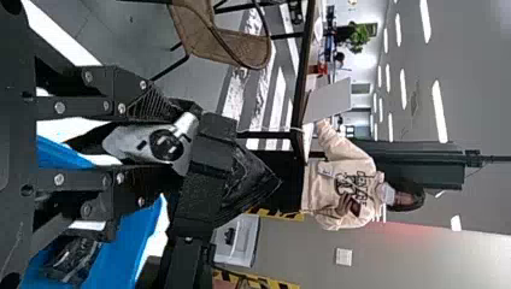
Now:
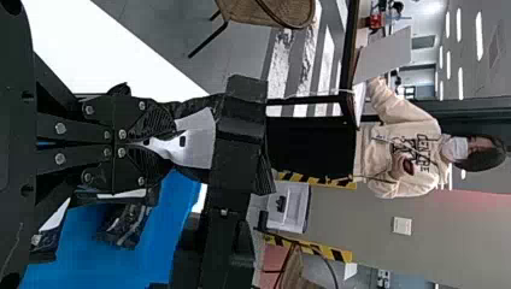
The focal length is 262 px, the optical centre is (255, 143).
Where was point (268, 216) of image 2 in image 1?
[215, 249]
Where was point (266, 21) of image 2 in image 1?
[226, 59]
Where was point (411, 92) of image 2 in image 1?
[351, 131]
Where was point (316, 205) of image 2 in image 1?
[264, 237]
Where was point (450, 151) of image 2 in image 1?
[383, 187]
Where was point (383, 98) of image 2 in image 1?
[328, 137]
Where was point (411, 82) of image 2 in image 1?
[351, 122]
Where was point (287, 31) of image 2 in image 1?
[243, 68]
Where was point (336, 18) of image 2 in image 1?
[288, 60]
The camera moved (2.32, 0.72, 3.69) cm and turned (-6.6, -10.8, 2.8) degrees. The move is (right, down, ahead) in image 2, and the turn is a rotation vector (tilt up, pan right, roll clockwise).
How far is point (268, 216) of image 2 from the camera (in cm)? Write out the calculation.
In image 1: (215, 249)
Lens distortion: small
With the camera's turn undone = (215, 249) rotated by (6.6, 10.8, -2.8) degrees = (270, 215)
Shift in x = 270 - 268 = 2 px, too small to triangulate
Estimated depth: about 255.7 cm
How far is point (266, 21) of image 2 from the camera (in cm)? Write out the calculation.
In image 1: (226, 59)
Lens distortion: small
With the camera's turn undone = (226, 59) rotated by (6.6, 10.8, -2.8) degrees = (270, 25)
Shift in x = 270 - 266 = 4 px, too small to triangulate
Estimated depth: about 126.6 cm
